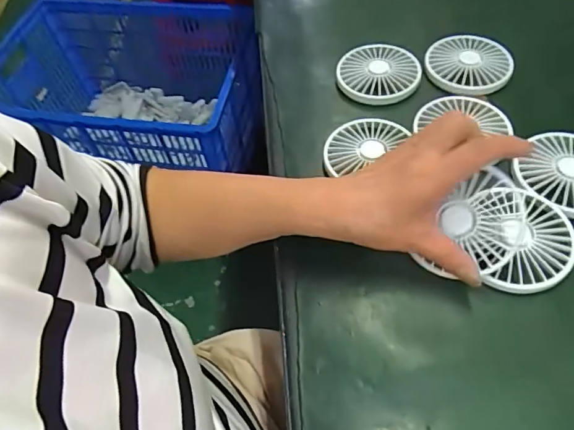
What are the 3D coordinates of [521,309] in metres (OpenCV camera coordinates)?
(0.173, 0.070, 0.322)

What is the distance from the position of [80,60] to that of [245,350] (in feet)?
3.73

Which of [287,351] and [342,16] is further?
[342,16]

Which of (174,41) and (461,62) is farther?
(174,41)

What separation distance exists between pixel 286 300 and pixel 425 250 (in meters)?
0.11

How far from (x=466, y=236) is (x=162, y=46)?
1.11 meters

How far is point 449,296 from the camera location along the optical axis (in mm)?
332

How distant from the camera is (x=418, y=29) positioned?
94.3 centimetres

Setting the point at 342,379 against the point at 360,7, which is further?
the point at 360,7

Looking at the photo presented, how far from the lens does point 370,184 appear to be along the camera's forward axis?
305mm

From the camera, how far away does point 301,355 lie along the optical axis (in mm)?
319

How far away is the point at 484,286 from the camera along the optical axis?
13.01 inches

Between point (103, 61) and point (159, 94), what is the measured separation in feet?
0.58

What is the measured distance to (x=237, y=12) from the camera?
1.11 m

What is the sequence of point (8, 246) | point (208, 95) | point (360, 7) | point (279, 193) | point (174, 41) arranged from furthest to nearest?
point (208, 95) → point (174, 41) → point (360, 7) → point (279, 193) → point (8, 246)

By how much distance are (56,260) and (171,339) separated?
84 mm

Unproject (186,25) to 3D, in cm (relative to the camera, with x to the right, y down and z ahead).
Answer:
(-26.9, -50.9, 117.0)

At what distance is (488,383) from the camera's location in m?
0.30

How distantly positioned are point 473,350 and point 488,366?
0.01m

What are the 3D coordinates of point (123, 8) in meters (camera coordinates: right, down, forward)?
(-0.417, -0.526, 1.114)

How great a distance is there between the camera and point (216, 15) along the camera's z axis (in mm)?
1133

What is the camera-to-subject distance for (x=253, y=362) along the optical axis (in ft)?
1.62

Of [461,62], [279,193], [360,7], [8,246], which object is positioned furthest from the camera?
[360,7]
